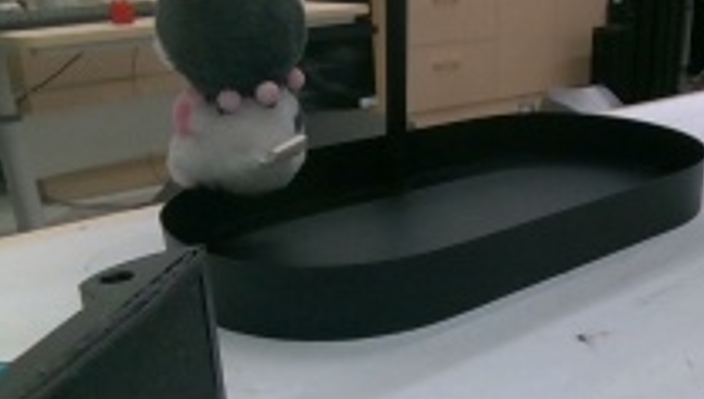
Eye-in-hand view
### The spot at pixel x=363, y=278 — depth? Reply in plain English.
The camera depth at the spot at pixel x=363, y=278 is 0.26m.

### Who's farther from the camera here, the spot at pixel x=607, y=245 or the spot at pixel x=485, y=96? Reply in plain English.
Between the spot at pixel x=607, y=245 and the spot at pixel x=485, y=96, the object deeper in the scene is the spot at pixel x=485, y=96.

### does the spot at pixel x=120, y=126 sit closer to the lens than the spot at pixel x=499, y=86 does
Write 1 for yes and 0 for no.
1

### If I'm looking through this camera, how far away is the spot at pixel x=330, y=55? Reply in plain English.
From where the picture was taken, the spot at pixel x=330, y=55 is about 2.95m away.

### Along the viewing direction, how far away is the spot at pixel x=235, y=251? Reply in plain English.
The image puts the spot at pixel x=235, y=251 at a depth of 0.35m.

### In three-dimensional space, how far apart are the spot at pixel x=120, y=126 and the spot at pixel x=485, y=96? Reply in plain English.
Taking depth into account, the spot at pixel x=120, y=126 and the spot at pixel x=485, y=96 are 1.89m apart.

